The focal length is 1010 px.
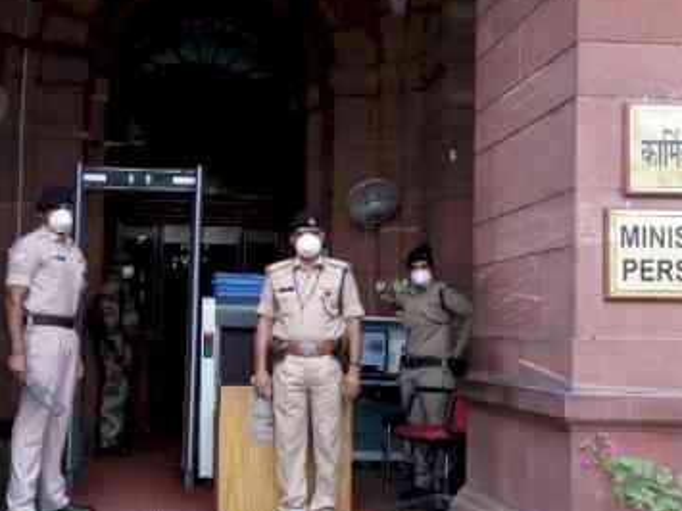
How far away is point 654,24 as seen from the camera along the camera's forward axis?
4676 mm

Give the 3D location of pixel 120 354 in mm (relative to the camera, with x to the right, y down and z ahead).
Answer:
(-1840, 823, 8244)

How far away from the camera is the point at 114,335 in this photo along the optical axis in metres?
8.23

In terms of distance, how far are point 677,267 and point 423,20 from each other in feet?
18.5

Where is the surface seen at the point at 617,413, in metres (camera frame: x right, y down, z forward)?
(1.17, 0.68, 4.39)

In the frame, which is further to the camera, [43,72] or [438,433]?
[43,72]

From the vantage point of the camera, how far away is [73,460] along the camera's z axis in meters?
6.71

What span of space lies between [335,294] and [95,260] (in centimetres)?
392

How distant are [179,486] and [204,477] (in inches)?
7.8

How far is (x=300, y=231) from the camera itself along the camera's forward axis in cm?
568

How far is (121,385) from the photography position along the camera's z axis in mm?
8219

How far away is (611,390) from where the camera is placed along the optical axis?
4.47 meters

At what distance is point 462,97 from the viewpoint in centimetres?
890

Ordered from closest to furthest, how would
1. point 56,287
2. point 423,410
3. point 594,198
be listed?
point 594,198
point 56,287
point 423,410

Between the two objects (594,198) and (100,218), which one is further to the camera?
(100,218)

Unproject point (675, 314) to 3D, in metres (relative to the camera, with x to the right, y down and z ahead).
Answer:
(1.47, 0.26, 4.58)

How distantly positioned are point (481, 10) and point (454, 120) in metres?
3.04

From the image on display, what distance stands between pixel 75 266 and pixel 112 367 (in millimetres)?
2734

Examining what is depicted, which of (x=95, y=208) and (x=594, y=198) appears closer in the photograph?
(x=594, y=198)

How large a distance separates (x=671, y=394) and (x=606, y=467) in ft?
1.70

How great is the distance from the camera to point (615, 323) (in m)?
4.54

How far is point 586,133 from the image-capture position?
4597mm

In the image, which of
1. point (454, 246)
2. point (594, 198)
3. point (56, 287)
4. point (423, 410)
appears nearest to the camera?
point (594, 198)
